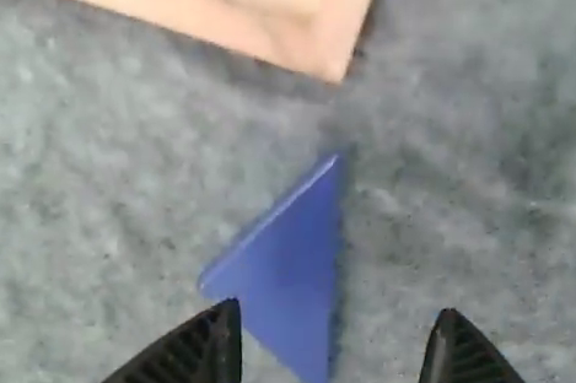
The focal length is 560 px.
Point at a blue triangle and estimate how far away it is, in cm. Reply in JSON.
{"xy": [292, 269], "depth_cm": 14.5}
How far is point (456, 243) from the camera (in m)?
0.146
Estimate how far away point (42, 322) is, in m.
0.155
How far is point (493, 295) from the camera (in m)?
0.151
